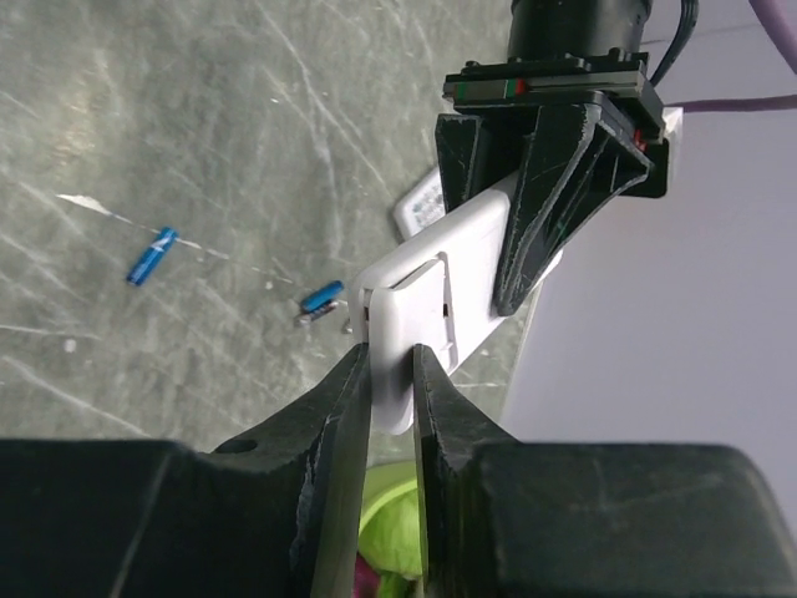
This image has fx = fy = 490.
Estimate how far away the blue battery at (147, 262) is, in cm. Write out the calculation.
Real span ≈ 4.3 cm
Endpoints: (132, 283), (172, 229)
Apparent span = sqrt((172 - 132)^2 + (283 - 229)^2) = 67 px
Depth = focal length * real span / apparent span = 490 * 4.3 / 67 = 31.4 cm
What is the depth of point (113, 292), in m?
0.311
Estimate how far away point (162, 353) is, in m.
0.341
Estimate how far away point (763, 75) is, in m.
0.663
